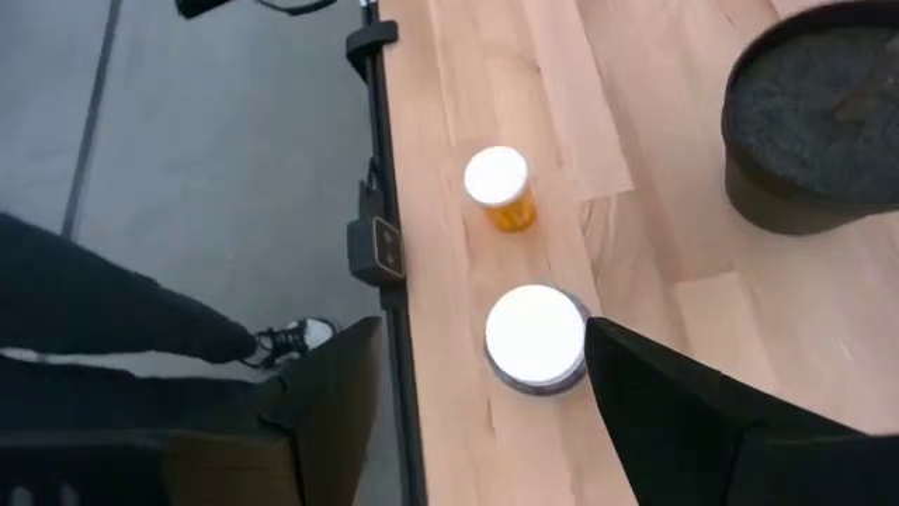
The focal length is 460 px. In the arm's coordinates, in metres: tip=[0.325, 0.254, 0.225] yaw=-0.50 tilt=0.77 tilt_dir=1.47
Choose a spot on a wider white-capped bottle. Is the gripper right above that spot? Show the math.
Wider white-capped bottle: pixel (534, 338)
Where the gripper would land: (561, 374)
Error right in the image ≈ -0.012 m
Error up in the image ≈ 0.018 m
Image right, in the arm's axes = (cos(yaw), sin(yaw)) = (cos(-0.50), sin(-0.50)) = (0.878, -0.479)
Image up, in the arm's axes = (-sin(yaw), cos(yaw)) = (0.479, 0.878)
Move = error right × image right + error up × image up = -0.012 × (0.878, -0.479) + 0.018 × (0.479, 0.878) = (-0.002, 0.022) m
Goal = tip + move = (0.325, 0.254) + (-0.002, 0.022) = (0.323, 0.276) m
Length of the move = √((-0.002)² + 0.022²) = 0.022 m
Lined up (within 0.02 m)? 0.022 ≥ 0.02, so no
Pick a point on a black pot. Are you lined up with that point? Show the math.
Black pot: pixel (815, 128)
Where the gripper would land: (561, 374)
Error right in the image ≈ 0.141 m
Error up in the image ≈ 0.127 m
Image right, in the arm's axes = (cos(yaw), sin(yaw)) = (cos(-0.50), sin(-0.50)) = (0.878, -0.479)
Image up, in the arm's axes = (-sin(yaw), cos(yaw)) = (0.479, 0.878)
Move = error right × image right + error up × image up = 0.141 × (0.878, -0.479) + 0.127 × (0.479, 0.878) = (0.185, 0.044) m
Goal = tip + move = (0.325, 0.254) + (0.185, 0.044) = (0.510, 0.298) m
Length of the move = √(0.185² + 0.044²) = 0.190 m
Lined up (within 0.02 m)? 0.190 ≥ 0.02, so no
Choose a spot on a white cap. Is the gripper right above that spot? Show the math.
White cap: pixel (499, 186)
Where the gripper would land: (561, 374)
Error right in the image ≈ -0.037 m
Error up in the image ≈ 0.131 m
Image right, in the arm's axes = (cos(yaw), sin(yaw)) = (cos(-0.50), sin(-0.50)) = (0.878, -0.479)
Image up, in the arm's axes = (-sin(yaw), cos(yaw)) = (0.479, 0.878)
Move = error right × image right + error up × image up = -0.037 × (0.878, -0.479) + 0.131 × (0.479, 0.878) = (0.030, 0.133) m
Goal = tip + move = (0.325, 0.254) + (0.030, 0.133) = (0.355, 0.387) m
Length of the move = √(0.030² + 0.133²) = 0.136 m
Lined up (within 0.02 m)? 0.136 ≥ 0.02, so no
